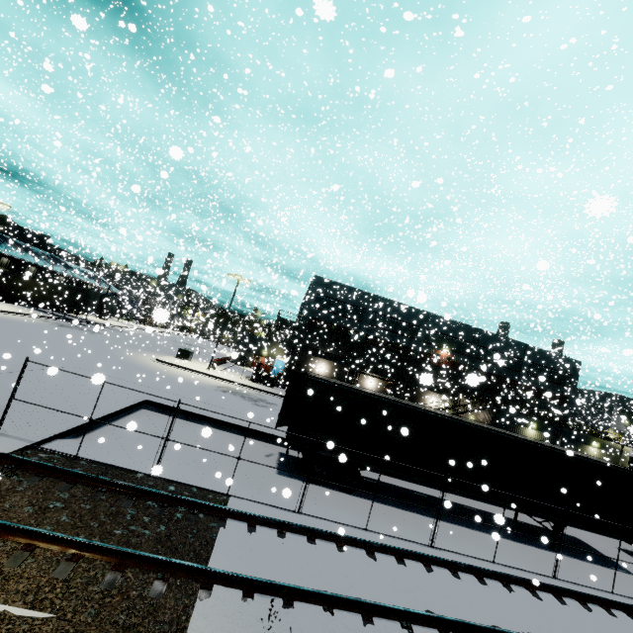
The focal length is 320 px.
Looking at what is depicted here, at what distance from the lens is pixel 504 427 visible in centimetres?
3578

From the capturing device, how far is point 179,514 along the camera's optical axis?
7.16 metres

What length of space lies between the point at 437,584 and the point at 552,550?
9.45 m

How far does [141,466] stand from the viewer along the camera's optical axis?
29.9 feet

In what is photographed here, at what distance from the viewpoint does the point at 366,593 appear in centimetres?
638

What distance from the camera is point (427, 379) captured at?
15.0ft

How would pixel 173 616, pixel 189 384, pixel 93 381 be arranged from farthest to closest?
pixel 189 384
pixel 173 616
pixel 93 381

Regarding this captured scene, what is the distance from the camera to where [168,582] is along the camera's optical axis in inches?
207

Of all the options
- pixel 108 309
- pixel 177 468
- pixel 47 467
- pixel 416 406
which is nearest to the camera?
pixel 47 467

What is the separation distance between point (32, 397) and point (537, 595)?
16.8 meters

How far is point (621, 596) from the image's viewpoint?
32.5 ft

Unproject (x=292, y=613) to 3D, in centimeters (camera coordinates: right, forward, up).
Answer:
(-41, 536, -503)

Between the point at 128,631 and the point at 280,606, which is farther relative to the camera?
the point at 280,606

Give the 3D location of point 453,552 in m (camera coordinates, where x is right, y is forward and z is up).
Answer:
(4.08, 9.44, -7.03)

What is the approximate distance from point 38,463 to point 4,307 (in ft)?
121

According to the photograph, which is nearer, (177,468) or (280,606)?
(280,606)

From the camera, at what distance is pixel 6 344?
18781 mm

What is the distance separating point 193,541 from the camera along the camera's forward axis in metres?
6.43

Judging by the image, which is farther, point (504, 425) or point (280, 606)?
point (504, 425)

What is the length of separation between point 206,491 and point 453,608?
644cm

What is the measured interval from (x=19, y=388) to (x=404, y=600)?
1432cm

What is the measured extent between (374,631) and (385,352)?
35.1 m

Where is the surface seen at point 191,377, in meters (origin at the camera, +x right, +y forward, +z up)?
(-10.47, 26.48, -5.09)
